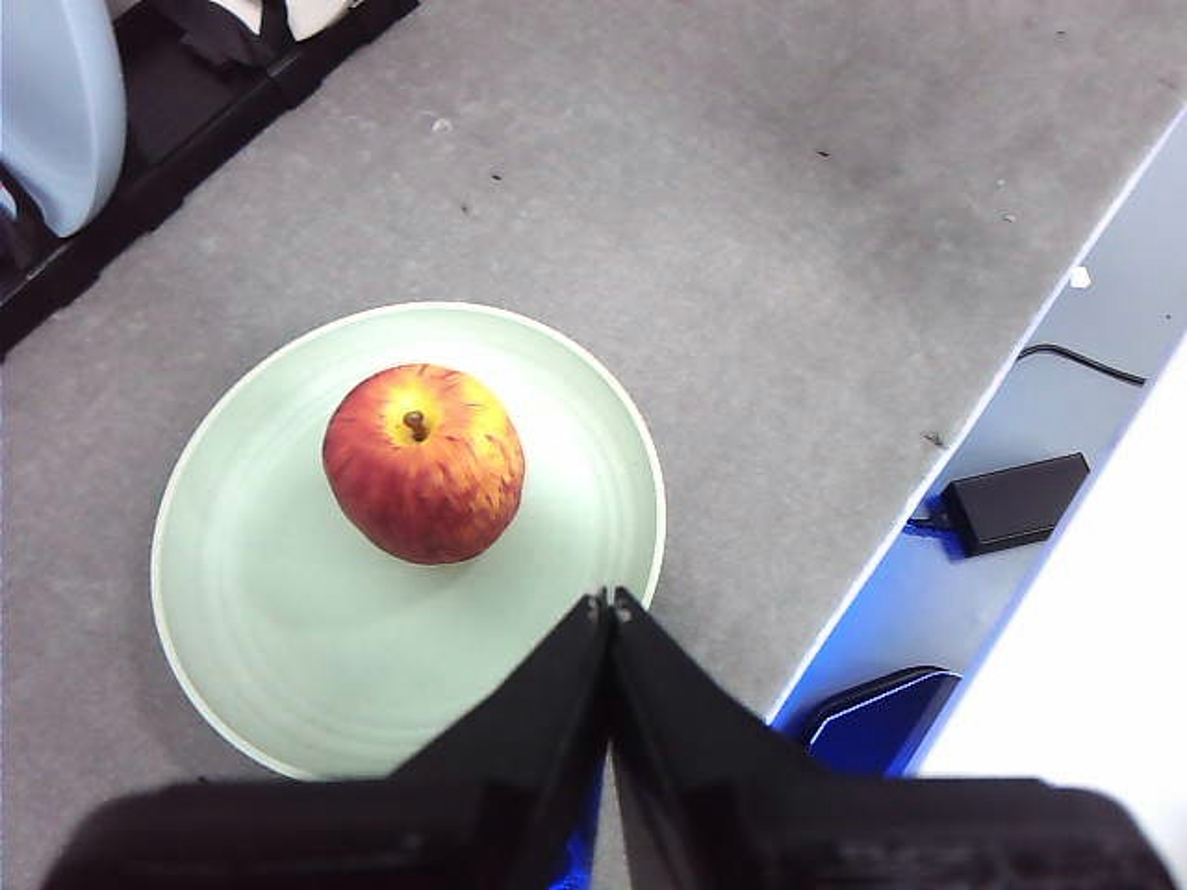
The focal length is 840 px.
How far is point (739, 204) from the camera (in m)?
0.415
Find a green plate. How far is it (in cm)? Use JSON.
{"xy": [327, 653], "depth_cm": 33.3}
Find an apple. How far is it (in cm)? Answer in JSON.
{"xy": [421, 453], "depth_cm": 29.5}
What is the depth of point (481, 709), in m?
0.092
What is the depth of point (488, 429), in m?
0.309
